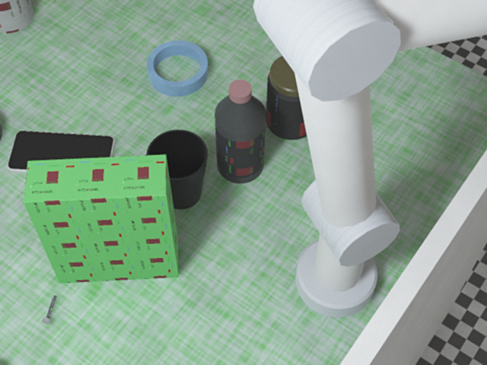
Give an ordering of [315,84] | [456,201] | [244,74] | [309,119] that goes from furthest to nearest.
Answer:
1. [244,74]
2. [456,201]
3. [309,119]
4. [315,84]

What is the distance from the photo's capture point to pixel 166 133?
3.597 ft

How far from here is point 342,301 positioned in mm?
1029

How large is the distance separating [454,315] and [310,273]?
0.94 meters

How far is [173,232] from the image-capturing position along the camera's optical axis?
102.1 cm

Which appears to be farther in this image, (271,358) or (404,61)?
(404,61)

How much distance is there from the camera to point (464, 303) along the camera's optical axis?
74.55 inches

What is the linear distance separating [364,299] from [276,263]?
0.13 m

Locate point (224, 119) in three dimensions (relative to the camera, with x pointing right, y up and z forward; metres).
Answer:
(-0.025, 0.085, 1.063)

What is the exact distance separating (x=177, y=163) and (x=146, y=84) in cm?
18.4

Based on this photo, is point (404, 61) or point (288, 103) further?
point (404, 61)

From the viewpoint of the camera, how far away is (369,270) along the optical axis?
3.456 feet

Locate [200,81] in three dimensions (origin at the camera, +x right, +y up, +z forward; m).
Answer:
(-0.067, 0.158, 1.252)

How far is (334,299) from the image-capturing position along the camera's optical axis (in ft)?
3.38

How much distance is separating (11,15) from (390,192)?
66.6cm

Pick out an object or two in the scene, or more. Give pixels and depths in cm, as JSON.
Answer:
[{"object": "phone", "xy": [56, 147], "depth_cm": 119.1}, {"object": "cup", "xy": [183, 163], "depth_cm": 115.0}]

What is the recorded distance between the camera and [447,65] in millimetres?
1290

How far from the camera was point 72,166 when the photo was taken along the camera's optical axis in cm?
92.8
